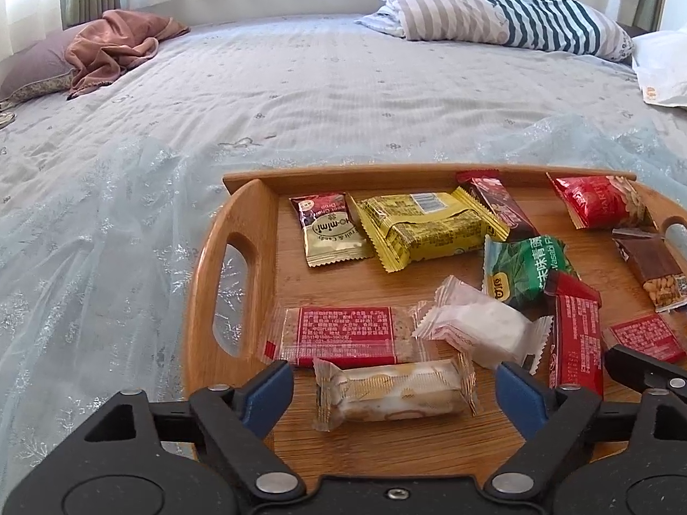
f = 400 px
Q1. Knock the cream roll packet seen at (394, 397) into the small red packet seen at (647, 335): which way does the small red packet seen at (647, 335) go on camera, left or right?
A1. Right

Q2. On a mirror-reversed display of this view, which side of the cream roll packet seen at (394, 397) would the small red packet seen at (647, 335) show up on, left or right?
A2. Left

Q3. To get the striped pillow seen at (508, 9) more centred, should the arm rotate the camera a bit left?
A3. No

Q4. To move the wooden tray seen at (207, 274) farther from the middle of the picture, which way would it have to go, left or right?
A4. Left

